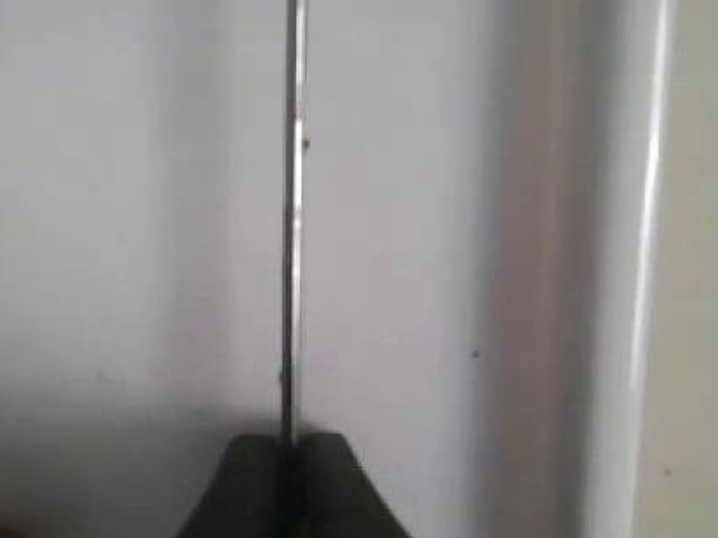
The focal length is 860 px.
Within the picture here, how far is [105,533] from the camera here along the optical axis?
12.8 cm

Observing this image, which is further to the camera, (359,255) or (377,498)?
(359,255)

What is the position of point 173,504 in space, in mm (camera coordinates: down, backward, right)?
(35, -127, -28)

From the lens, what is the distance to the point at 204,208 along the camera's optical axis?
0.118m

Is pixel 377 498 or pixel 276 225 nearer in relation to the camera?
pixel 377 498

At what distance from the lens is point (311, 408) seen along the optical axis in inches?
4.87

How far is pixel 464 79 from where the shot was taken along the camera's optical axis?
114 mm

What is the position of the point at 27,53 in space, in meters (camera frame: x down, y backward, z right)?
(-0.029, -0.113, -0.045)

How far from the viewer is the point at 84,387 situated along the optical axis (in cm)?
12.3

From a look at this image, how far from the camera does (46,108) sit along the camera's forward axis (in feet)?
0.376

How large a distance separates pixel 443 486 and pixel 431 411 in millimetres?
12

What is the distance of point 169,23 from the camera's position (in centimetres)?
11.2

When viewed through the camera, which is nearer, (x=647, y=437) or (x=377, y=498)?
(x=377, y=498)

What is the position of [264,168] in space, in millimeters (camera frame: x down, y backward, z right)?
(-14, -116, -13)

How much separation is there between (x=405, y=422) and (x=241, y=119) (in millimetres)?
49

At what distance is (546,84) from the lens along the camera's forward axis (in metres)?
0.113

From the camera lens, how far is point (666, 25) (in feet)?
0.371

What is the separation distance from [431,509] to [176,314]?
47 millimetres

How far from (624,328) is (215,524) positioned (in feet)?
0.199
